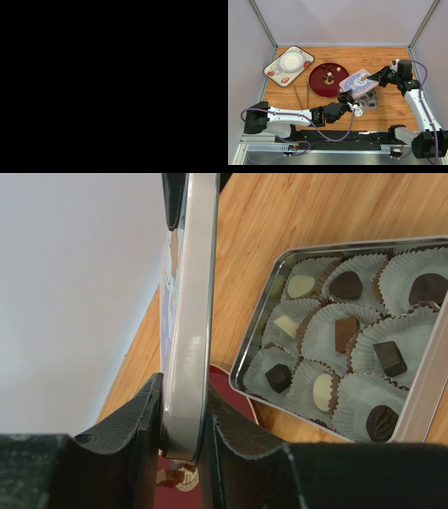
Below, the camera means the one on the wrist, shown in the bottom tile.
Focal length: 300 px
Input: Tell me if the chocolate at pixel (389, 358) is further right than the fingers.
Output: Yes
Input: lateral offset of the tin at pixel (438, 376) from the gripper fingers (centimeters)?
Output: Right: 20.0 cm
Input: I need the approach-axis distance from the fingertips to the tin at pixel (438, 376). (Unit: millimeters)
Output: 50 mm
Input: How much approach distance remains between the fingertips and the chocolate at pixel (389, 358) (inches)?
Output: 3.0 in
